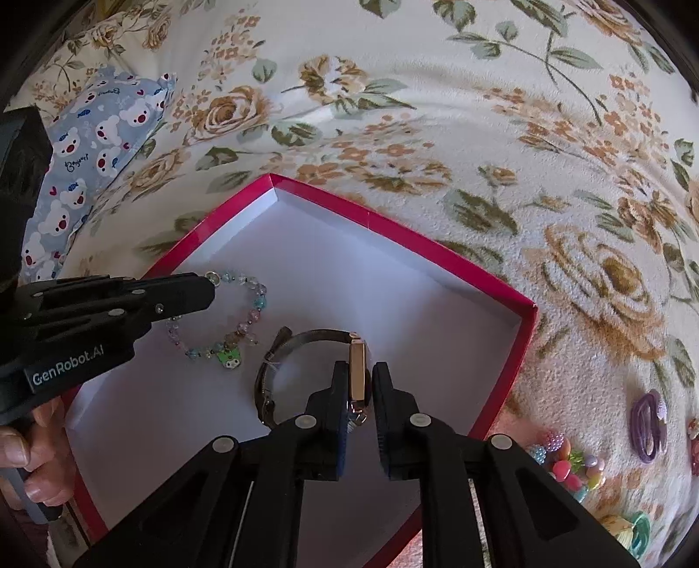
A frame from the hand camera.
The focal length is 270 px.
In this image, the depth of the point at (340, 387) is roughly 3.8 inches.
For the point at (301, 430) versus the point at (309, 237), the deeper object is the point at (309, 237).
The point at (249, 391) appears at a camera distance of 5.2 inches.
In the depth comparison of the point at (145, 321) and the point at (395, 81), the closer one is the point at (145, 321).
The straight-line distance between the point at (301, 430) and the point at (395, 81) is 15.5 inches.
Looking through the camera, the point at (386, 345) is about 5.5 inches away.
